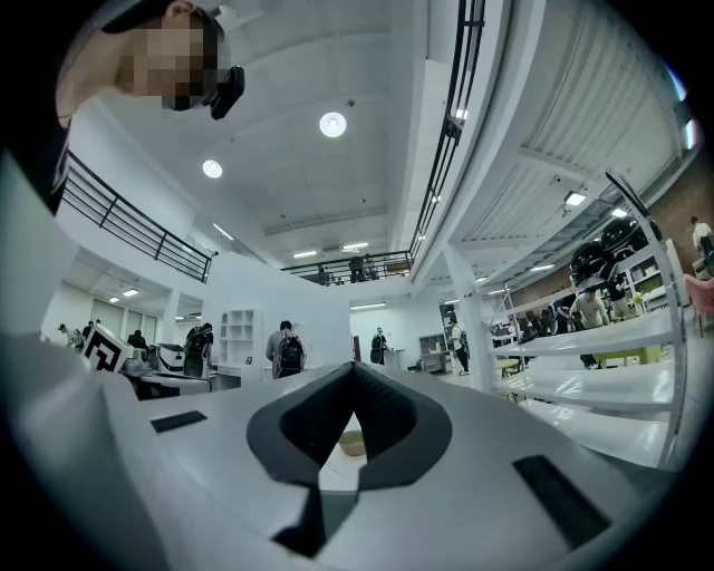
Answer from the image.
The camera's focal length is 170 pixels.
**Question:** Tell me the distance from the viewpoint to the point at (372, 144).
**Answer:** approximately 4.03 m

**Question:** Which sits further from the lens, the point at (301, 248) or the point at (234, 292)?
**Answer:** the point at (301, 248)

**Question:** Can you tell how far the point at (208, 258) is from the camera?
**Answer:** approximately 4.06 m

